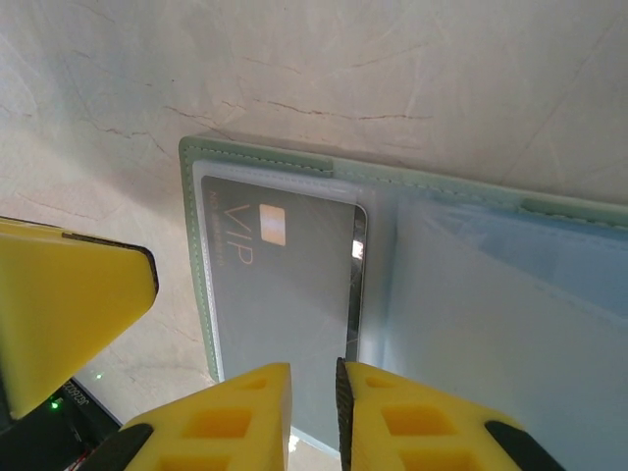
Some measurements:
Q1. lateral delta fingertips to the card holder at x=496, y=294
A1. Right by 3.7 centimeters

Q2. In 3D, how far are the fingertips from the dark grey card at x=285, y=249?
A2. 3.6 centimeters

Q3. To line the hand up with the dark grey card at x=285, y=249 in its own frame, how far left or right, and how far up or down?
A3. Left by 0.8 centimeters and up by 2.1 centimeters

